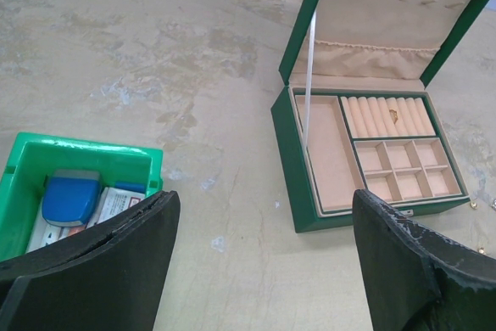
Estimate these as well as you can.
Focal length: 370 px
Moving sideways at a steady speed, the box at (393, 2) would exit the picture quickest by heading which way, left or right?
right

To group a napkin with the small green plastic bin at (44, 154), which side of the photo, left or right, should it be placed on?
left

